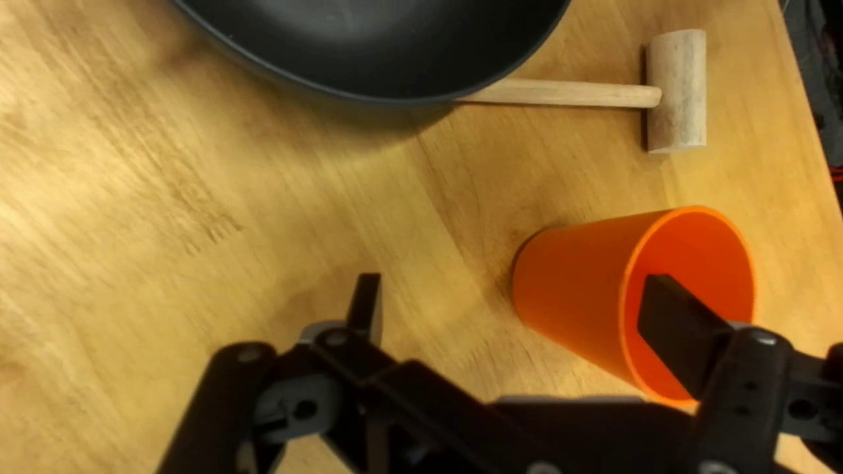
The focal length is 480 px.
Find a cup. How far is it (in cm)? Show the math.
Pixel: (583, 264)
Edges: (591, 361), (681, 208)
Size in pixels = √((681 - 591)² + (361 - 208)²) = 178 px
True size ≈ 6.9 cm
Depth = focal length × true size / size in pixels = 480 × 6.9 / 178 = 18.6 cm
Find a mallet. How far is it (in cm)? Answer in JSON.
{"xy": [672, 94], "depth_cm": 26.3}
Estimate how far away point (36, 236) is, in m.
0.167
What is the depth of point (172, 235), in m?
0.185
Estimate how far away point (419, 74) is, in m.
0.188
